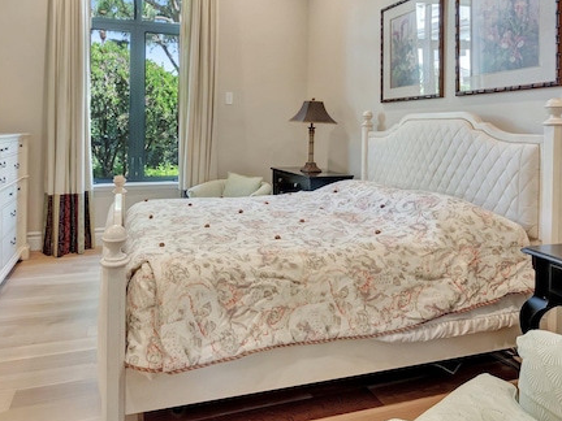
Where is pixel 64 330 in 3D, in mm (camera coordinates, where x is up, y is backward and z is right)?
(-696, -2383, -1255)

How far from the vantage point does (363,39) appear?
3.64 meters

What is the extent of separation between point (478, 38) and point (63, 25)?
3.25 meters

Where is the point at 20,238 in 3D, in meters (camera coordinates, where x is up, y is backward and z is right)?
(-0.24, -3.47, -2.25)

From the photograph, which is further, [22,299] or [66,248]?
[66,248]

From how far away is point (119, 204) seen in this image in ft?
6.06

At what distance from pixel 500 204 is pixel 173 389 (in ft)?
5.97

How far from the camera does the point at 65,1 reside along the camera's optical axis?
3.48m

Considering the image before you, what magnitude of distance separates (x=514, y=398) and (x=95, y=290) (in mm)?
2596

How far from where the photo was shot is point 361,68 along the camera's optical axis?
371 cm

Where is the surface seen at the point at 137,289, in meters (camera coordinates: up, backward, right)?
(-0.27, -1.42, -0.49)

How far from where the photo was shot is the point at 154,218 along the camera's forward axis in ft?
7.39

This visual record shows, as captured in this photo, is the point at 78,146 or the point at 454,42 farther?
the point at 78,146

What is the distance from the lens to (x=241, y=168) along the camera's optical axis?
4470 mm

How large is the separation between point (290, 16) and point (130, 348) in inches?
158

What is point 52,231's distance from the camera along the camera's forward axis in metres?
3.69

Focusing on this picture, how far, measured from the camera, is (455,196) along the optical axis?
2552 mm

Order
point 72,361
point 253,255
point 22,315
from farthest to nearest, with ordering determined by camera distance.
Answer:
point 22,315, point 72,361, point 253,255

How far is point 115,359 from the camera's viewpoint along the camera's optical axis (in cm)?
136

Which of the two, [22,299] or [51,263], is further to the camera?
[51,263]

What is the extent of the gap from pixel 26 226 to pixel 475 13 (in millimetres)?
3820

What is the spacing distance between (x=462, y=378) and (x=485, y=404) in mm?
1060

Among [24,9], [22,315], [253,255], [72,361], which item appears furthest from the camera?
[24,9]
